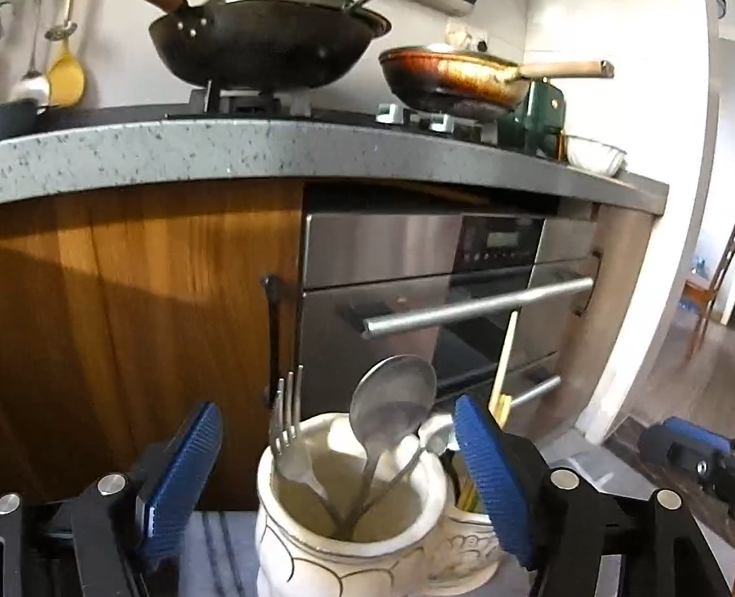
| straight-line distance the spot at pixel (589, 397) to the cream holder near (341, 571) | 126cm. |
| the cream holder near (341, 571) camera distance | 14cm. |
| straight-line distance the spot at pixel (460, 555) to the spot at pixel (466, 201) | 43cm. |
